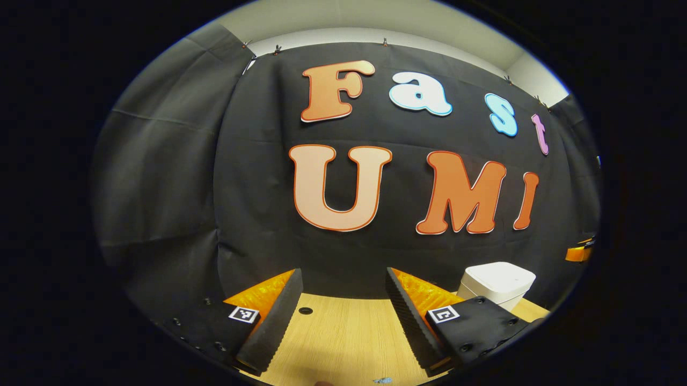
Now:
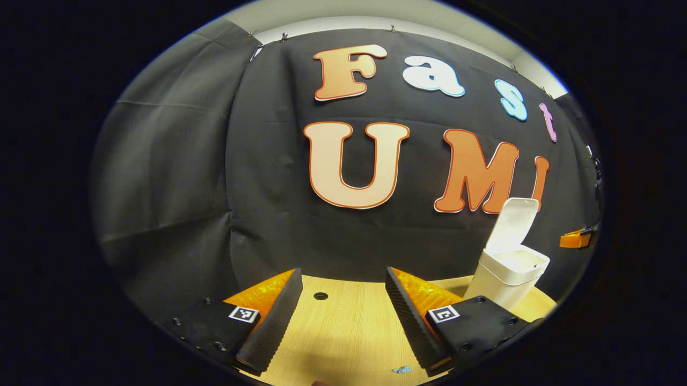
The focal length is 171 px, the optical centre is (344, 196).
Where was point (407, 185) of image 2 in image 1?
[388, 209]
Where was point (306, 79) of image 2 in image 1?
[294, 96]
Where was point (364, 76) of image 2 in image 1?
[350, 96]
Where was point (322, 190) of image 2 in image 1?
[306, 213]
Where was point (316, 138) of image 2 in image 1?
[300, 161]
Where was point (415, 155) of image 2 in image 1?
[398, 179]
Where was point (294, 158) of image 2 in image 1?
[280, 179]
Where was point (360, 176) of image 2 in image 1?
[342, 199]
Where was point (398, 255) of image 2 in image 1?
[380, 275]
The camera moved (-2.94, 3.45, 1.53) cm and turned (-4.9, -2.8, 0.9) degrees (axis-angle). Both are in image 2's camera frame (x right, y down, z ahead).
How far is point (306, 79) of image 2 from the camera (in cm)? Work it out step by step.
Match in image 1: (294, 96)
Lens distortion: too large to triangulate
Depth: about 50.3 cm
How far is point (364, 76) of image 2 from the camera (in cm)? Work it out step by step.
Match in image 1: (350, 96)
Lens distortion: too large to triangulate
Depth: about 47.7 cm
